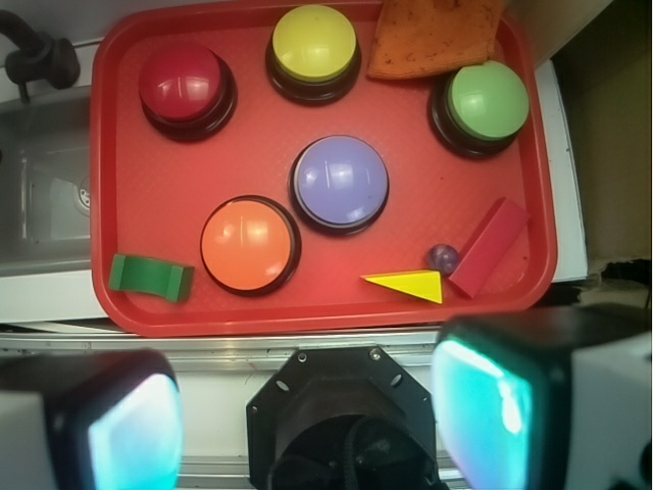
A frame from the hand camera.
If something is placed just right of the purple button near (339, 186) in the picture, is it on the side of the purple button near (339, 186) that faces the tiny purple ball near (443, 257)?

yes

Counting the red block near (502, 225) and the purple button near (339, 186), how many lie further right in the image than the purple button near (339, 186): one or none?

one

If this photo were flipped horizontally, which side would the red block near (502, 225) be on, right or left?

left

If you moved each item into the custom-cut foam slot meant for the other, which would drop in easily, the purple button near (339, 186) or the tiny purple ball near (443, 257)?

the tiny purple ball

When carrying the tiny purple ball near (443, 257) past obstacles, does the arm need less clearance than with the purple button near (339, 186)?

yes

